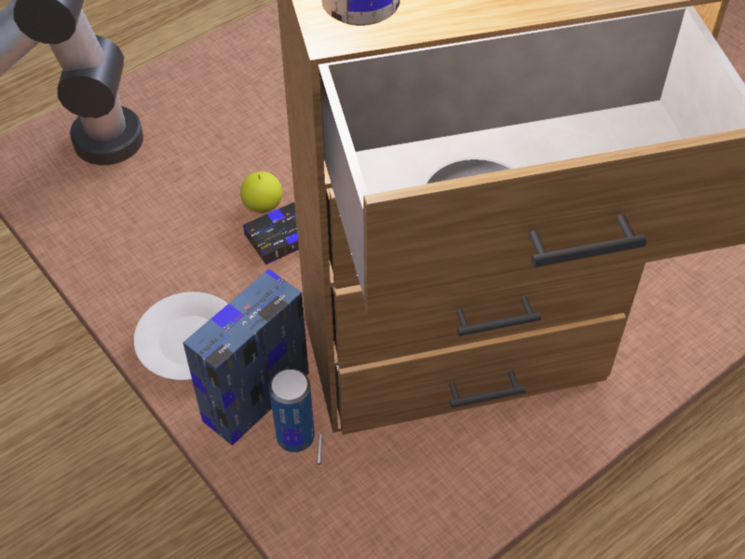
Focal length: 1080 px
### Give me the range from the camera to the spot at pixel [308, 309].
1.50 m

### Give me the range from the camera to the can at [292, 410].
1.37 m

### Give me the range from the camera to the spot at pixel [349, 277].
1.20 m

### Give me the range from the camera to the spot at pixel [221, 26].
3.09 m

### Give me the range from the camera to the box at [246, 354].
1.36 m

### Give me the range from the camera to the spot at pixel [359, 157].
1.11 m

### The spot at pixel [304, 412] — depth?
1.39 m

